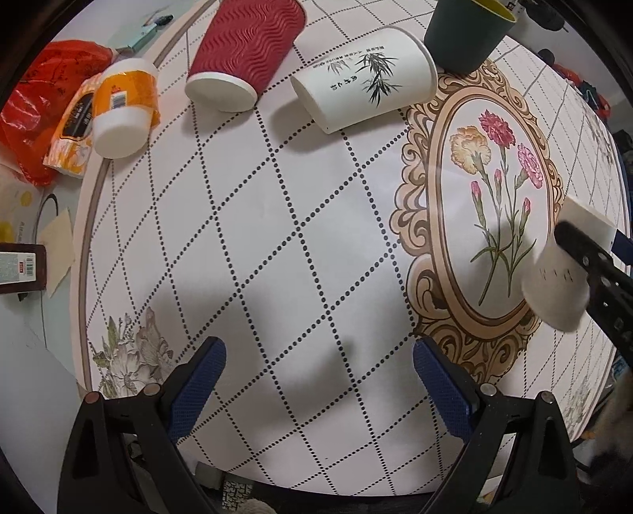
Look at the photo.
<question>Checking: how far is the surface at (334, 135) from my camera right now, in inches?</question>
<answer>11.0 in.</answer>
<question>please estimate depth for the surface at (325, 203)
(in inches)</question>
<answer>11.1 in.</answer>
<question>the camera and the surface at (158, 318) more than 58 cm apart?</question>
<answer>No.</answer>
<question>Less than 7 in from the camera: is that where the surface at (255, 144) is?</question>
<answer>No.</answer>
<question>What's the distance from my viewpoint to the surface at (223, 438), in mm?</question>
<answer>291 mm.</answer>
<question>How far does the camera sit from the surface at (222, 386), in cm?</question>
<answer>28.9 cm.</answer>
